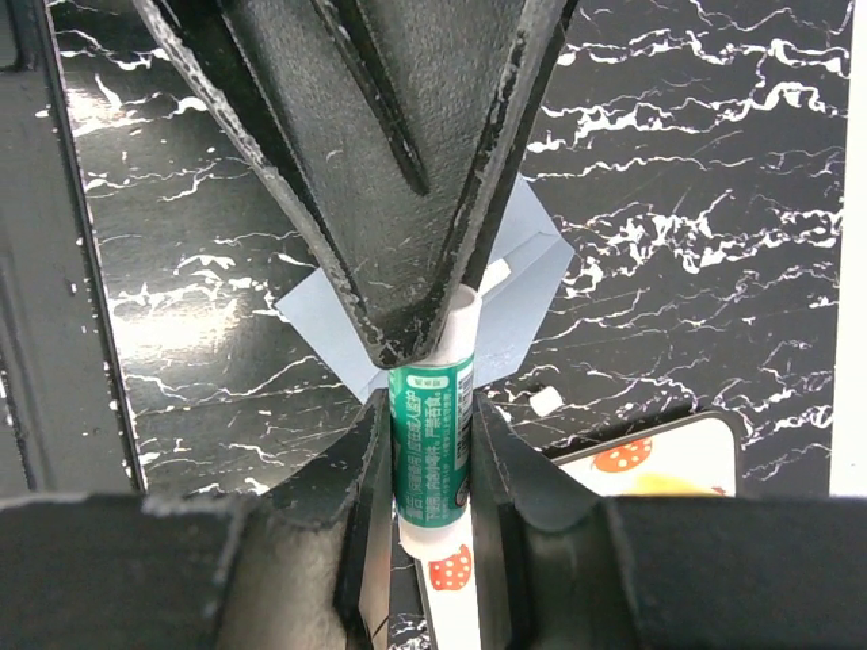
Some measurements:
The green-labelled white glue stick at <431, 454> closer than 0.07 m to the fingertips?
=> yes
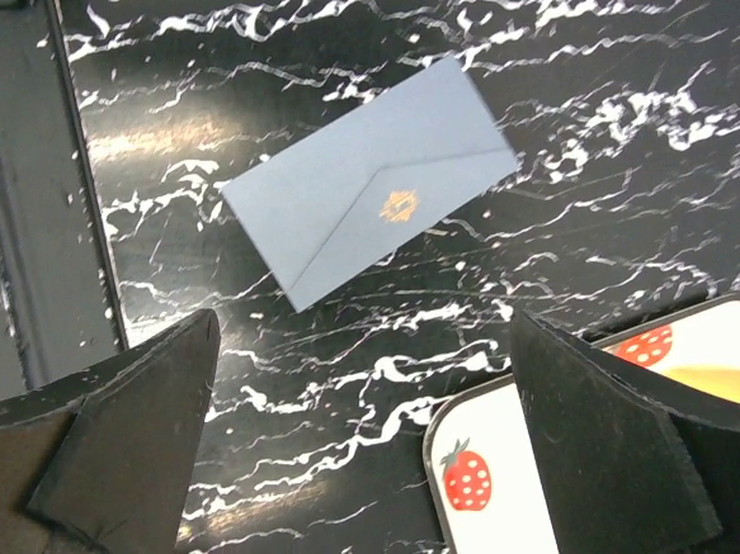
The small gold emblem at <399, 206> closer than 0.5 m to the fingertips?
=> yes
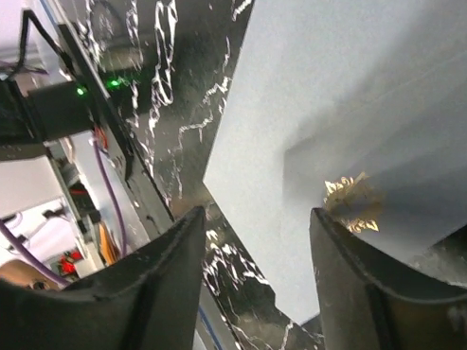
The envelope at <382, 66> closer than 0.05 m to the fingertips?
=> no
